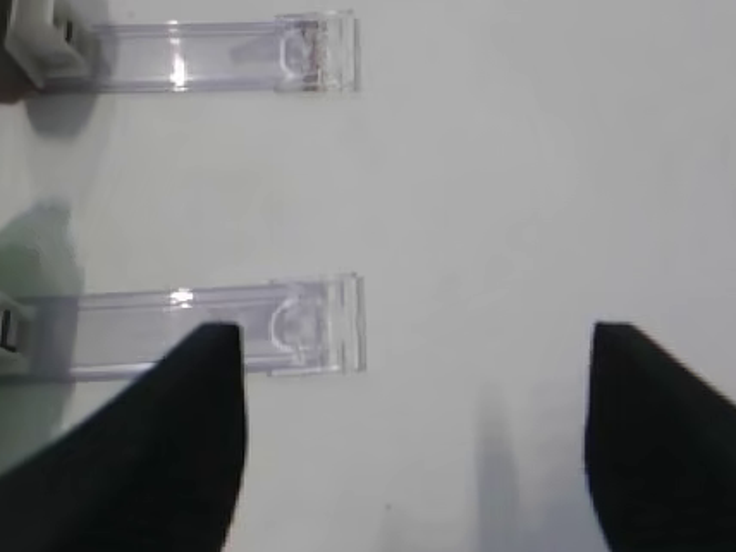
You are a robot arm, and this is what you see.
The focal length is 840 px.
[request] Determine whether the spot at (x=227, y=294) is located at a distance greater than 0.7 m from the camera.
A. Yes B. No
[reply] B
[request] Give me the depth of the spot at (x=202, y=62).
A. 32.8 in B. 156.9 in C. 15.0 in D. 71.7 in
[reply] C
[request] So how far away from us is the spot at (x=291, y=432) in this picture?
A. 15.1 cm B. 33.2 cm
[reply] B
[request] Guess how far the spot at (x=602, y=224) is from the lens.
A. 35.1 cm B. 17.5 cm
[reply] A
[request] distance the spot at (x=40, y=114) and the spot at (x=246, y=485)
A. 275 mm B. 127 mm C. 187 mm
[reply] C
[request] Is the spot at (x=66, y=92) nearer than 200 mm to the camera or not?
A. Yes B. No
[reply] B
